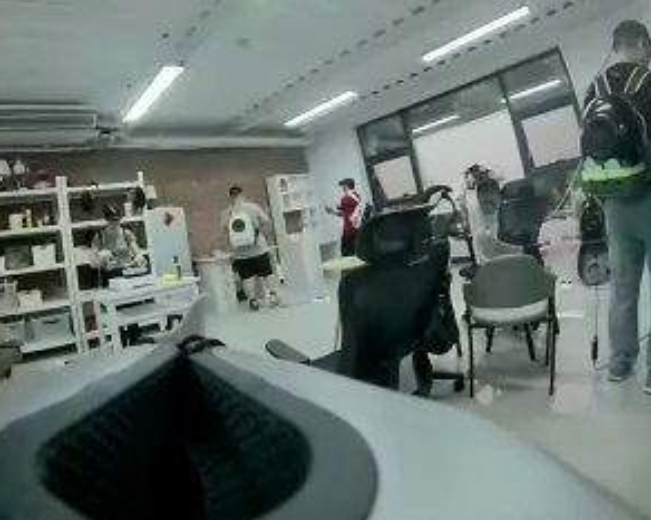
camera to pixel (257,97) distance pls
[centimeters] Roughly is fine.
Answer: 432 cm
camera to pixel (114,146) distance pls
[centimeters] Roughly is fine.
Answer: 362 cm
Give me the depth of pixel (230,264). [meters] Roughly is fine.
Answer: 4.51 m
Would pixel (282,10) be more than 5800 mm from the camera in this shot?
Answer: No
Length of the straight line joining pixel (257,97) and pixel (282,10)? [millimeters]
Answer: 2011 mm
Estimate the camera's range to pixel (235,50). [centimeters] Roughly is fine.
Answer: 285 cm
